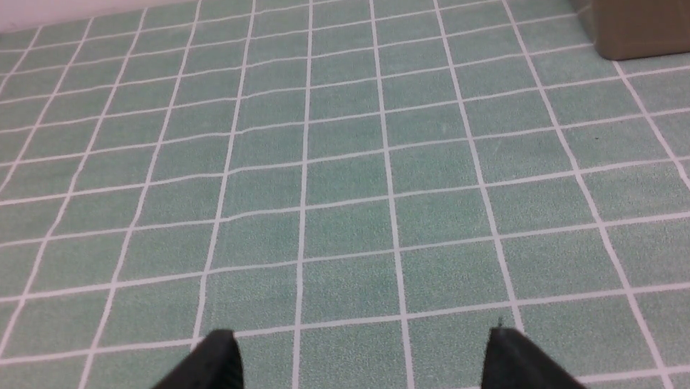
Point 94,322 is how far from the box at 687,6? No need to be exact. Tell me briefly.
~36 centimetres
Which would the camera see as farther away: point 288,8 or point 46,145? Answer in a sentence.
That's point 288,8.
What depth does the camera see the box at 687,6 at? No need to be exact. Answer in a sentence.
It's roughly 36 centimetres from the lens.
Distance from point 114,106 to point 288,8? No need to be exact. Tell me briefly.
Roughly 16 centimetres in a straight line.
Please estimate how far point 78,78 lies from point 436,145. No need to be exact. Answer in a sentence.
That's roughly 29 centimetres.
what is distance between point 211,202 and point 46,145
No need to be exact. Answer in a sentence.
My estimate is 15 centimetres.
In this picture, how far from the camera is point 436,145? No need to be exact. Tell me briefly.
Close to 37 centimetres.
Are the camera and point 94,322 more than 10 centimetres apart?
yes
